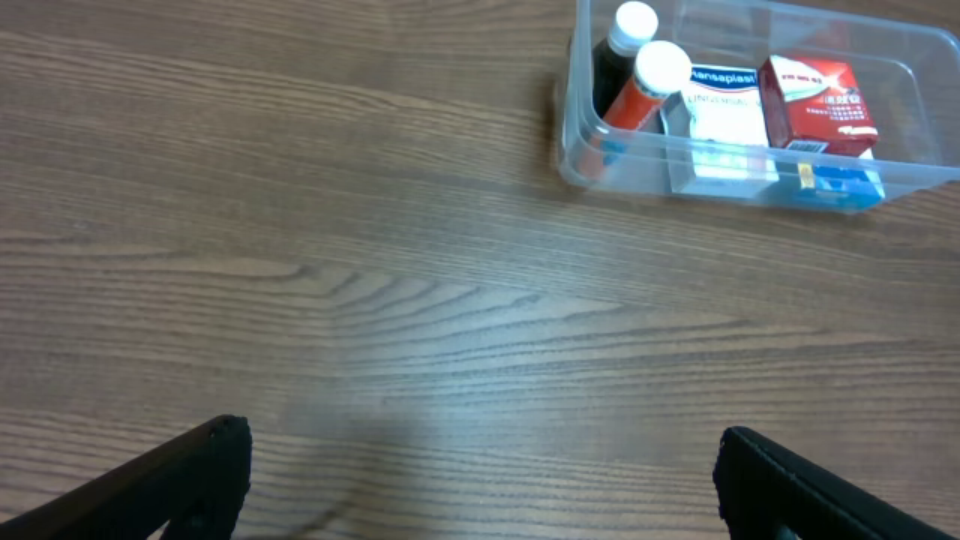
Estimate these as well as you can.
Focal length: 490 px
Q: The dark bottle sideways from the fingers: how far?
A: right: 10.3 centimetres
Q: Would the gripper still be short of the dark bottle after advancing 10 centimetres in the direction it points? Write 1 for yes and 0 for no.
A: 1
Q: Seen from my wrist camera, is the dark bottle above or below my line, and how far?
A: up: 8.0 centimetres
